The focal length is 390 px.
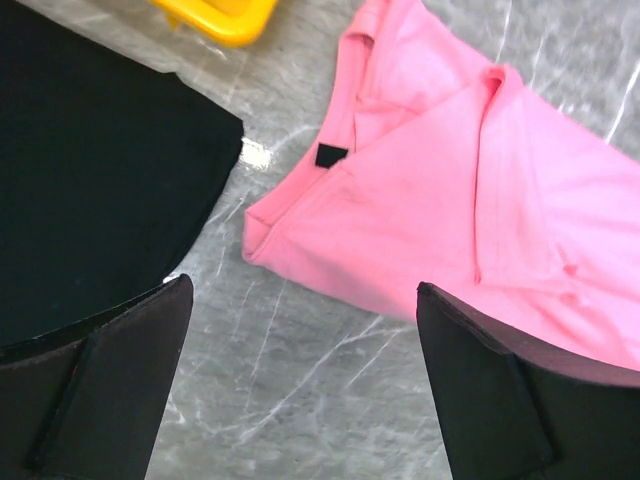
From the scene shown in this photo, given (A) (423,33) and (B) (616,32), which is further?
(B) (616,32)

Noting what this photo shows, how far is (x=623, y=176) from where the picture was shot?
32.5 centimetres

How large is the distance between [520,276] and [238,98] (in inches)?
9.70

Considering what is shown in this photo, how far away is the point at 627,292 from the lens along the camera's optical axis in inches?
13.34

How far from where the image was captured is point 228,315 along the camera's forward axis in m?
0.276

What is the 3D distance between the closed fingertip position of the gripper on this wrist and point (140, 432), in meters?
0.070

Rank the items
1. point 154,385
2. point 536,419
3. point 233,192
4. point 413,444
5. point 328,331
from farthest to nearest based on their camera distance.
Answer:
1. point 413,444
2. point 328,331
3. point 233,192
4. point 154,385
5. point 536,419

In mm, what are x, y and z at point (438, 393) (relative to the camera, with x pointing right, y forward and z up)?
(38, 122, -47)

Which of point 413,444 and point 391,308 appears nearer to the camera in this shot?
point 391,308

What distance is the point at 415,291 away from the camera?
0.292m

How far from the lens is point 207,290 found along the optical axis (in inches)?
10.67

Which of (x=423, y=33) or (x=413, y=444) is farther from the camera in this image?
(x=413, y=444)

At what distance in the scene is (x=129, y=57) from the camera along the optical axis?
243mm

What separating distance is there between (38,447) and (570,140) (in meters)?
0.368

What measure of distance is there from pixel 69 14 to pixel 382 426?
35.8 cm

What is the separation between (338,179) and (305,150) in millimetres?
32

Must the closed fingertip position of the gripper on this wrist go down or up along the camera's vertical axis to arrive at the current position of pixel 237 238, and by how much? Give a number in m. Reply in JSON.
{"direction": "up", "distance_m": 0.020}

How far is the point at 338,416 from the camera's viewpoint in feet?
0.995

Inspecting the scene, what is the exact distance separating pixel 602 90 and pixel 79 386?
0.396 meters

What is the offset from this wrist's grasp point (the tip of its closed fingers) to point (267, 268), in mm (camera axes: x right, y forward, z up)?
(-29, 115, 0)

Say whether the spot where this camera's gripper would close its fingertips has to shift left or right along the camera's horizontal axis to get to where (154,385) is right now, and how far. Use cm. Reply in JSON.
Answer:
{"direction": "left", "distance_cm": 4.3}

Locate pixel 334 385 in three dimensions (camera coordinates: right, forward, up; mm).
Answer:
(12, 299, -109)

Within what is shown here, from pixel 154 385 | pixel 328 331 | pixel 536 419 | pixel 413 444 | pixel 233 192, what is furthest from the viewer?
pixel 413 444

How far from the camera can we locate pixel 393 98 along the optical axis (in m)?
0.270

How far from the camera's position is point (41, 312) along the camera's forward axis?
23.5 cm

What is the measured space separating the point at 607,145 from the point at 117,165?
372mm

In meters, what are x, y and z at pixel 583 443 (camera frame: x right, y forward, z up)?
(0.040, 0.058, -0.030)
